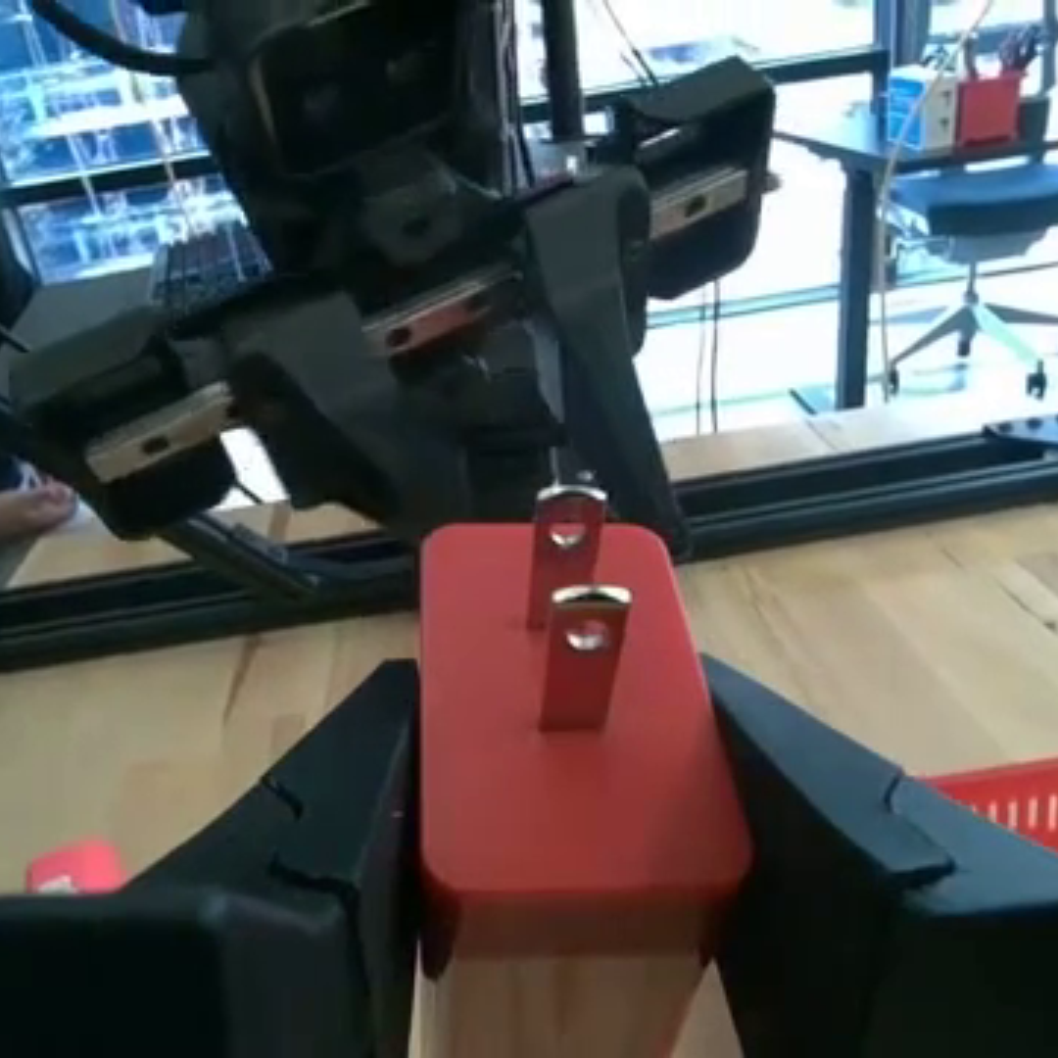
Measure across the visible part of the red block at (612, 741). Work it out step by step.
Real span ≈ 2.8 cm
Endpoints: (425, 751), (719, 736)
Span in pixels = √((719 − 425)² + (751 − 736)²) = 294 px
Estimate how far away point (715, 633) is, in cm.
51.6
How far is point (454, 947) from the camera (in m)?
0.078
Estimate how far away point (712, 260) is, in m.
0.254
